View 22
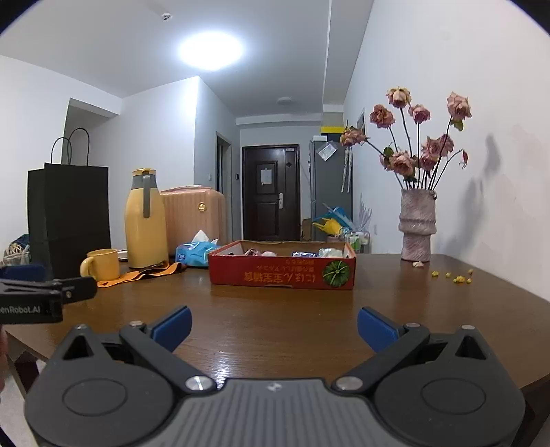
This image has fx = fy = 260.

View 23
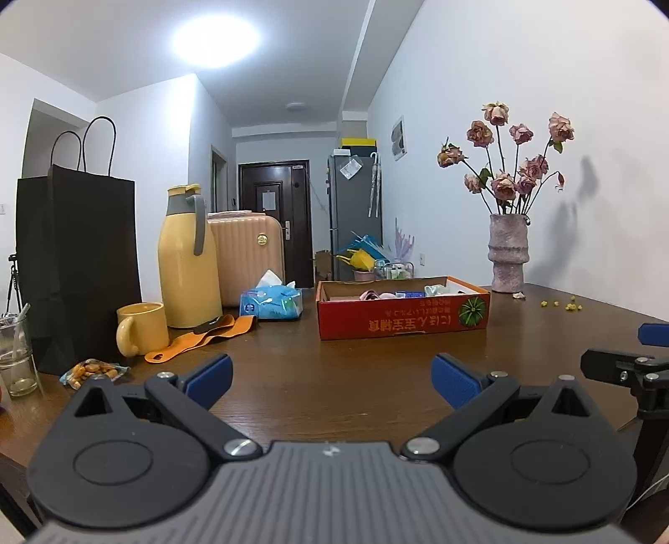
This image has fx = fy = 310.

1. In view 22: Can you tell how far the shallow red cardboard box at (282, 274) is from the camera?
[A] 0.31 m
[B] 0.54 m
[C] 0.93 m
B
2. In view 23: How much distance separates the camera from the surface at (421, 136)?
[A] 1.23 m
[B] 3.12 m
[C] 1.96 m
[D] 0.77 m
C
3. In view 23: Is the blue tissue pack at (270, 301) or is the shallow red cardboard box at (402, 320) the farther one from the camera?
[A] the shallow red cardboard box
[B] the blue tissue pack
B
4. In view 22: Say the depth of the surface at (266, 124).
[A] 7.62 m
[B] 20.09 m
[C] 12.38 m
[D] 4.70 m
D
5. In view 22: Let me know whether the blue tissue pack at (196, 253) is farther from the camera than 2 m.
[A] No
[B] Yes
A
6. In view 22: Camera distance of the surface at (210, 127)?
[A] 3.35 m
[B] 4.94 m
A
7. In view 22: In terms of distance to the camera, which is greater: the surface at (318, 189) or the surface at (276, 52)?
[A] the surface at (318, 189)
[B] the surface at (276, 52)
A
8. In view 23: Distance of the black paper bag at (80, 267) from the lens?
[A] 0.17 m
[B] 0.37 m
B
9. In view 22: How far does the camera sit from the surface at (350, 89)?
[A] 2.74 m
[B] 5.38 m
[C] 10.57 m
A
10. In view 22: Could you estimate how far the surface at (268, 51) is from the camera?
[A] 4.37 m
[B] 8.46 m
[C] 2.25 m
C
